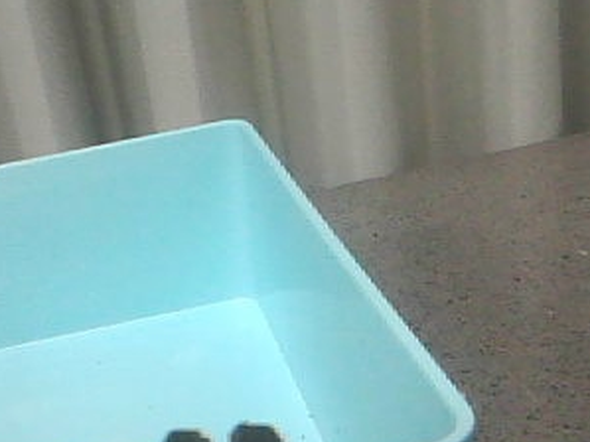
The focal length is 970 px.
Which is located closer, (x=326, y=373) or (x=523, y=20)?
(x=326, y=373)

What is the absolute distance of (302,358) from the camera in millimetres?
417

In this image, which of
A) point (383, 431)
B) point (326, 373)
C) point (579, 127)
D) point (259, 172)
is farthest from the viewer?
point (579, 127)

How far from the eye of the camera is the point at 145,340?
49.4cm

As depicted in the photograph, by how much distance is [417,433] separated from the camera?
266 mm

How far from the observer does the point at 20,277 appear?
0.493 meters

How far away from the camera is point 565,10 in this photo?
2.323 ft

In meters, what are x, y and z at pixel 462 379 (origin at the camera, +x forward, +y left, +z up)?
(0.438, -0.074, -0.071)

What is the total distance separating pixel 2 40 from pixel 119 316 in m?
0.218

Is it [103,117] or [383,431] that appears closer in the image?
[383,431]

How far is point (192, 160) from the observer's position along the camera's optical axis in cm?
49.7

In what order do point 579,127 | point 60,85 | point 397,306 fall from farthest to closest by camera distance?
point 579,127
point 60,85
point 397,306

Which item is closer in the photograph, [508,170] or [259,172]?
[259,172]

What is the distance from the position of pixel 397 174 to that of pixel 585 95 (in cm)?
15.2

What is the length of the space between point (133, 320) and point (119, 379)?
60 mm

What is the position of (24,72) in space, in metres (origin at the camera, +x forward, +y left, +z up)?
(0.622, 0.174, 0.096)

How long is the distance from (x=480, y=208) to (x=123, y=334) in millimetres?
249

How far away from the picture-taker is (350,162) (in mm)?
697

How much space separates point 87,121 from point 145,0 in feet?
0.292

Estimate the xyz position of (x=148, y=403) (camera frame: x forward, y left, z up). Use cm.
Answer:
(43.7, 6.7, -8.3)

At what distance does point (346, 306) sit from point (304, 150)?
0.390 m

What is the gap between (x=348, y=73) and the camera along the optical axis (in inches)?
26.52

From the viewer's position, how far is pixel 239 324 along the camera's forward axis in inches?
19.65
